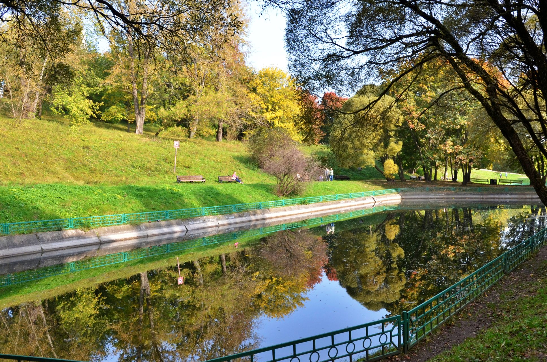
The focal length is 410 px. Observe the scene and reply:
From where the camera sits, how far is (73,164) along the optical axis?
1066 inches

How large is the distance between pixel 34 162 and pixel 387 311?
22634mm

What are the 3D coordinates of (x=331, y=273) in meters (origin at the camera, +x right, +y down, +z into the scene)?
(2.20, 3.52, 15.53)

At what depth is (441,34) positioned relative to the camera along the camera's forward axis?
10.0 meters

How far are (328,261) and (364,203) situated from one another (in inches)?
881

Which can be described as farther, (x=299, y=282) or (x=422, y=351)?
(x=299, y=282)

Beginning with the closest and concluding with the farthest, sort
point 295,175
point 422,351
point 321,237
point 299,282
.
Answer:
point 422,351 → point 299,282 → point 321,237 → point 295,175

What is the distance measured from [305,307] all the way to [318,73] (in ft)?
21.5

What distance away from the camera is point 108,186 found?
956 inches

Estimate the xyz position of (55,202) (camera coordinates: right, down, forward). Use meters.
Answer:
(-10.32, 1.04, 20.34)

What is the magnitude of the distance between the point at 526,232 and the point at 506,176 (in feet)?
166

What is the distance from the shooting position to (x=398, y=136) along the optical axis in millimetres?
48017

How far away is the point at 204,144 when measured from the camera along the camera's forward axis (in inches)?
1619

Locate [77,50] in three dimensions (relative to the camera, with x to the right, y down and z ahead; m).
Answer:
(-14.95, -10.03, 32.70)

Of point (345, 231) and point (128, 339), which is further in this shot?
point (345, 231)

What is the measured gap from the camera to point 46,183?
2210 centimetres

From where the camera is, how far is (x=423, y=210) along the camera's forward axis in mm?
35006

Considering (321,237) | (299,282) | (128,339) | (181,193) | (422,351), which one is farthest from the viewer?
(181,193)

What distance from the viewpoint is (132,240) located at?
67.5ft

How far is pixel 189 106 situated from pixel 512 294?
106ft

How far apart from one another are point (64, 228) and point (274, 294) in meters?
11.1

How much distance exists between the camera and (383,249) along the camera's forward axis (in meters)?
19.3
